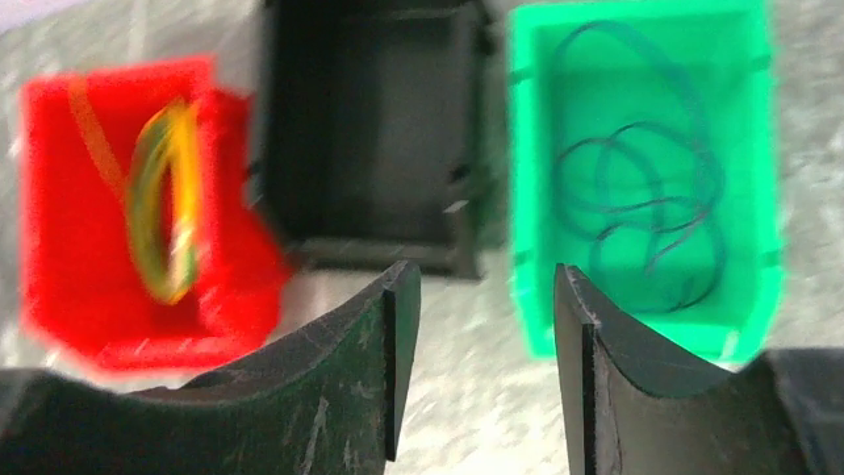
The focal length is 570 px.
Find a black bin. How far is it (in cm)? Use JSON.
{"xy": [367, 180], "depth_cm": 36.8}
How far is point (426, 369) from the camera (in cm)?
35.6
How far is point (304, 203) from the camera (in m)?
0.340
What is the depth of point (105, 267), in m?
0.357
